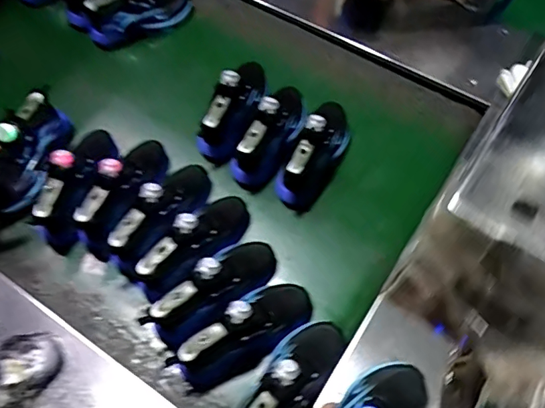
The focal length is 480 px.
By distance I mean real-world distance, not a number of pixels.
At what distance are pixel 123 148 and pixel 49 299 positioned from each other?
12.99 inches

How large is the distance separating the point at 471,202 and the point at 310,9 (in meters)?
1.241

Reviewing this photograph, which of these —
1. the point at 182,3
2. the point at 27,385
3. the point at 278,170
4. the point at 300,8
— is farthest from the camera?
the point at 300,8

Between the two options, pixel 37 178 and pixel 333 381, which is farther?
pixel 37 178

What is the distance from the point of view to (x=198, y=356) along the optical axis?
2.266 ft

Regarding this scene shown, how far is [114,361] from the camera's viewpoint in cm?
77.1

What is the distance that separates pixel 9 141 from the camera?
861mm

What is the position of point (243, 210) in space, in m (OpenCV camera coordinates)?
(-0.054, 0.012, 0.886)

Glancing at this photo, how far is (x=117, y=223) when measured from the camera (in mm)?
799

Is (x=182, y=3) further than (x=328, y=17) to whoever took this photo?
No

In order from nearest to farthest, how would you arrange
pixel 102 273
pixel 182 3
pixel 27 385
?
1. pixel 27 385
2. pixel 102 273
3. pixel 182 3

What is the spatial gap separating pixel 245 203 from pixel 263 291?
0.175 m

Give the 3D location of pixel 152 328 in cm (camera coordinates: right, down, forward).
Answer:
(-20.1, 20.9, 80.6)

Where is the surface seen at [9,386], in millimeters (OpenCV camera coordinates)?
(-388, 270, 707)

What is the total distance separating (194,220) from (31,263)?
1.033 feet

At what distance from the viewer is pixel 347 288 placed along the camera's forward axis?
84.2 cm

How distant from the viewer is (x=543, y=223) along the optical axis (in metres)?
0.141

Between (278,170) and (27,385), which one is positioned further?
(278,170)

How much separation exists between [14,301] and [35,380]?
148 millimetres

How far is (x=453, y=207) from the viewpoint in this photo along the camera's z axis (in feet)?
0.477

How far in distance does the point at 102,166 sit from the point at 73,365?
1.059 feet

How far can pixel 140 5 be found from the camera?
99.9cm

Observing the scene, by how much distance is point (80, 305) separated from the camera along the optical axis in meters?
0.822
